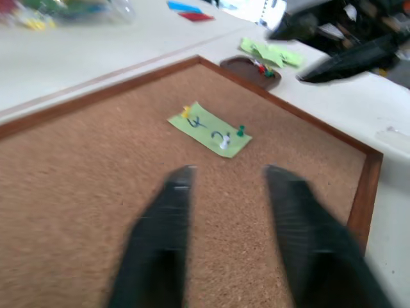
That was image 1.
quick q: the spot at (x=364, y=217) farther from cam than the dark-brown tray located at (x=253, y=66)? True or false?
false
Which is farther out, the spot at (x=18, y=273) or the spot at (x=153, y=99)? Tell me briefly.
The spot at (x=153, y=99) is farther.
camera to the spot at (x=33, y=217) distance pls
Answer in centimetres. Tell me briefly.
The depth is 16.5 cm.
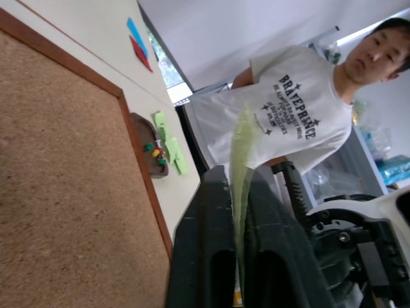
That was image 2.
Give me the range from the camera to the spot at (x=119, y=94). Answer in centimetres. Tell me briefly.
Somewhere near 30.4 cm.
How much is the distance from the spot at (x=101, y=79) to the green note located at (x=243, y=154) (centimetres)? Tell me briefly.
Estimated: 24.6 cm.
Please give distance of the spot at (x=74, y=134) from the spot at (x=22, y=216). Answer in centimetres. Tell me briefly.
That's roughly 8.1 cm.
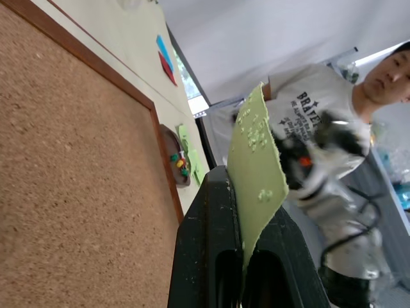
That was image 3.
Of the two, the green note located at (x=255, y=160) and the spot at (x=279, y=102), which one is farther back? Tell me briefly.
My answer is the spot at (x=279, y=102).
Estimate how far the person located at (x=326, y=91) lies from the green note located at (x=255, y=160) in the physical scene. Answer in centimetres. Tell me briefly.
94.8 cm
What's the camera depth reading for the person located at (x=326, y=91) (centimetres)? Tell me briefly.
The camera is 88.8 cm from the person located at (x=326, y=91).
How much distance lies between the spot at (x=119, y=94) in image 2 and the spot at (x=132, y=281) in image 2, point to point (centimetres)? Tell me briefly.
Just about 21.0 cm.
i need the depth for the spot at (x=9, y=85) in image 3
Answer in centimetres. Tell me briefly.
12.9 cm from the camera.
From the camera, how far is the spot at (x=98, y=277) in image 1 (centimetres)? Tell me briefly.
Approximately 14.9 cm.
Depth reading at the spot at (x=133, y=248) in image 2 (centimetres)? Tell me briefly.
Approximately 21.1 cm.
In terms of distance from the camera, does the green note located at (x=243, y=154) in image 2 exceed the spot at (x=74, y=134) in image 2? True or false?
false
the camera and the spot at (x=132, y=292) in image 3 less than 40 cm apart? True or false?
true
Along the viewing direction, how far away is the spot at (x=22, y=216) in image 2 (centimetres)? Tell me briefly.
Approximately 12.5 cm.
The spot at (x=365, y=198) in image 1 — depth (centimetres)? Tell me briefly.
25.0 cm, roughly.
